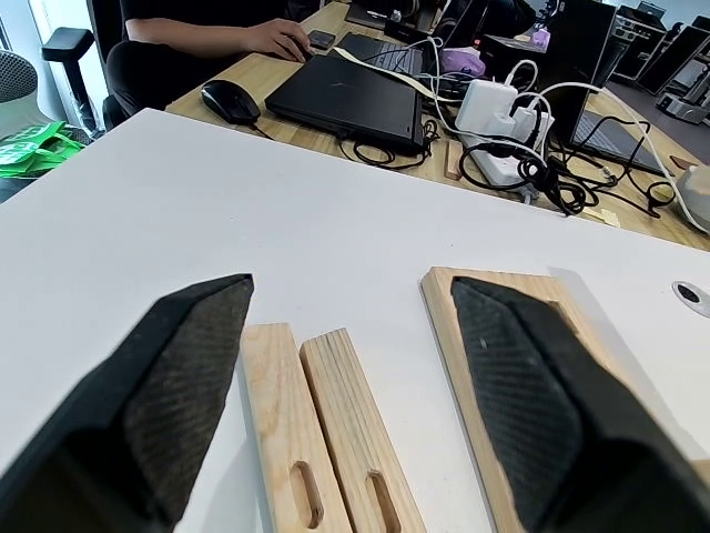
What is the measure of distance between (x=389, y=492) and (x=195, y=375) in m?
0.154

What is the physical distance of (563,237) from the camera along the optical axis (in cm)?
44.7

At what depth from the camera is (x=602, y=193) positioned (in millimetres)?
594

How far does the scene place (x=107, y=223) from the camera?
302mm

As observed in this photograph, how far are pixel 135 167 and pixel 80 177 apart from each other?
0.051 metres

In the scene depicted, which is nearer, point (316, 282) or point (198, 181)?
point (316, 282)

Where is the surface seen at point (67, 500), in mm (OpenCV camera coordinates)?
(-39, 31, 45)

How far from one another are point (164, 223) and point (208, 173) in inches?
3.77

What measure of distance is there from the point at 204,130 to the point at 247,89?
0.200 m

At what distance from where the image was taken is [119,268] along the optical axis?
274 millimetres

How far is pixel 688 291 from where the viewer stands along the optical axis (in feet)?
1.364

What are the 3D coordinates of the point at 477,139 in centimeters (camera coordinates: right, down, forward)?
(21.3, -23.2, 57.6)

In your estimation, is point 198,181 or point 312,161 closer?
point 198,181

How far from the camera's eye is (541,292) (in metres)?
0.320

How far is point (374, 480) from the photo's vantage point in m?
0.186

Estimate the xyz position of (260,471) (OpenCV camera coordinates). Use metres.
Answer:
(-0.053, 0.113, 0.195)

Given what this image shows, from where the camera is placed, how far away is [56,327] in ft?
0.755

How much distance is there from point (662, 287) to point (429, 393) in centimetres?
36.6

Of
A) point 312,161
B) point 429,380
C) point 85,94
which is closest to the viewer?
point 429,380

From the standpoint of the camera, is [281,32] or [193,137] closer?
[193,137]

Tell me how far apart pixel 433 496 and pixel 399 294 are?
161 mm

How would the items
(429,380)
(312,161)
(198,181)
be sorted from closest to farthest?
1. (429,380)
2. (198,181)
3. (312,161)

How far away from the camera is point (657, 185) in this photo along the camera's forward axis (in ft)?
2.151
